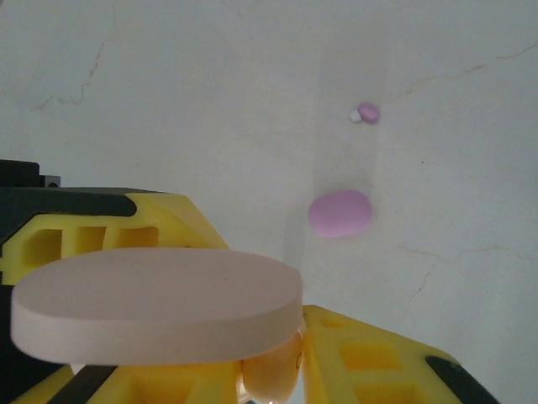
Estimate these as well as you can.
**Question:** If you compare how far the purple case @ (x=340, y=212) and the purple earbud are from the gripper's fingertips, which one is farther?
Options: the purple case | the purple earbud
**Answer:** the purple earbud

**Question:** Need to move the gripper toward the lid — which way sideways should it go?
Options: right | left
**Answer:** left

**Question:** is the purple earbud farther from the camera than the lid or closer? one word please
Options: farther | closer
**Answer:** farther

